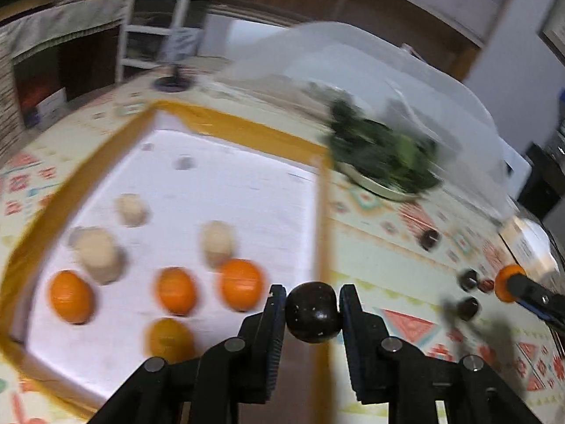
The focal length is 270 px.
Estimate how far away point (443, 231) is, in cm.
38.8
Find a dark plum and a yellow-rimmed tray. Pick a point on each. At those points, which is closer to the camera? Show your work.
Dark plum: at (312, 310), depth ≈ 10.8 cm
Yellow-rimmed tray: at (323, 233), depth ≈ 24.3 cm
Compare the depths: 10.8 < 24.3
Answer: dark plum
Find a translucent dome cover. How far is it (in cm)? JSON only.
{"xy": [402, 66], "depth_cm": 48.2}
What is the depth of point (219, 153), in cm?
30.5
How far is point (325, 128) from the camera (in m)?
0.47
